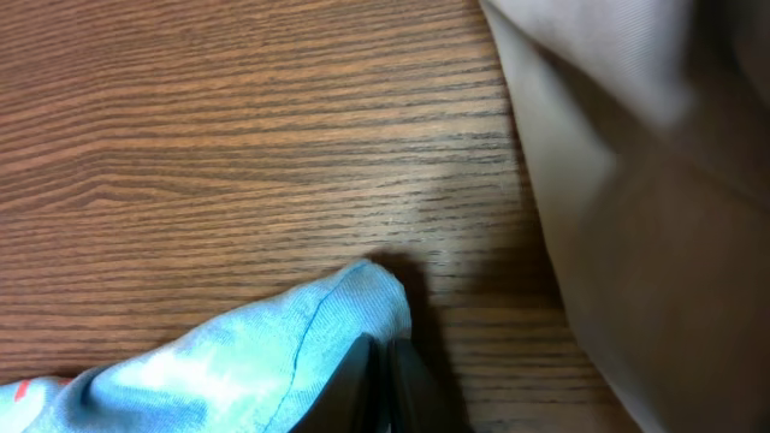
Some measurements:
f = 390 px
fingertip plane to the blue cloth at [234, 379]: 2.3 centimeters.
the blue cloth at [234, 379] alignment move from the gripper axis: Left 4.9 centimeters; down 3.3 centimeters.
